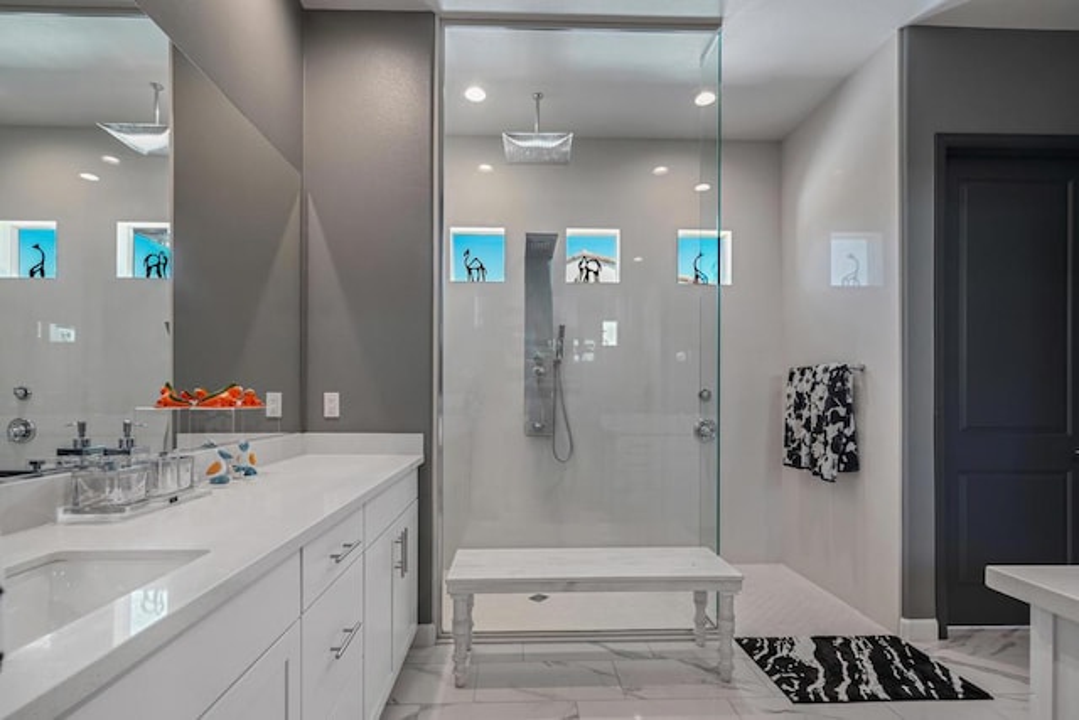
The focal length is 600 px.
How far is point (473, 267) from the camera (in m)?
3.015
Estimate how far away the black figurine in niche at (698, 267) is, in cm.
298.0
